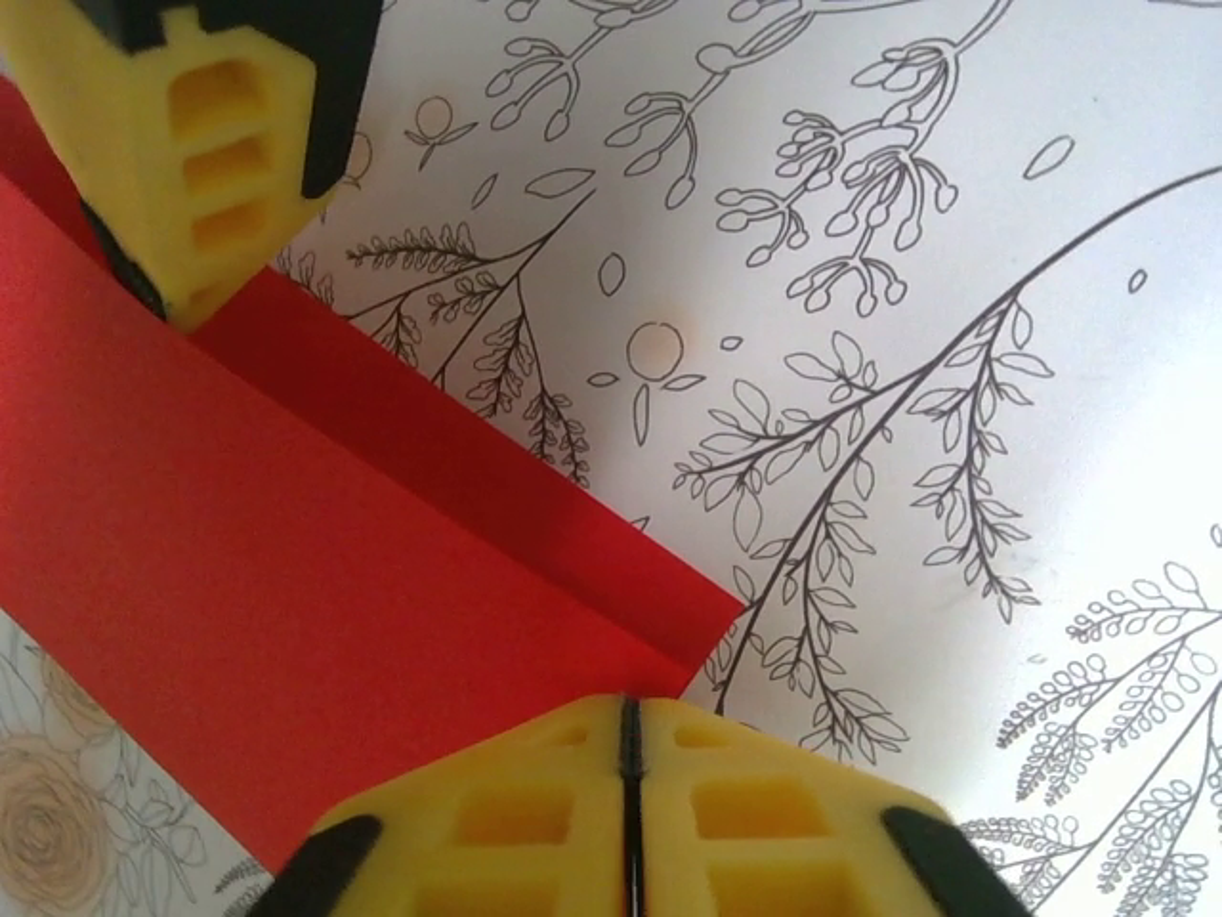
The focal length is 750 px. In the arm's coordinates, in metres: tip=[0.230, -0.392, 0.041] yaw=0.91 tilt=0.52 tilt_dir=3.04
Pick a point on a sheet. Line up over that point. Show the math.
Sheet: pixel (837, 285)
Going straight down, the gripper lands at: (676, 673)
Offset right in the image ≈ 0.026 m
Offset up in the image ≈ 0.058 m
Image right, in the arm's axes = (cos(yaw), sin(yaw)) = (cos(0.91), sin(0.91)) = (0.614, 0.790)
Image up, in the arm's axes = (-sin(yaw), cos(yaw)) = (-0.790, 0.614)
Move = offset right × image right + offset up × image up = 0.026 × (0.614, 0.790) + 0.058 × (-0.790, 0.614) = (-0.030, 0.056) m
Goal = tip + move = (0.230, -0.392) + (-0.030, 0.056) = (0.200, -0.336) m
Distance to move = √((-0.030)² + 0.056²) = 0.064 m
Lined up before moving (within 0.02 m)? 0.064 ≥ 0.02, so no
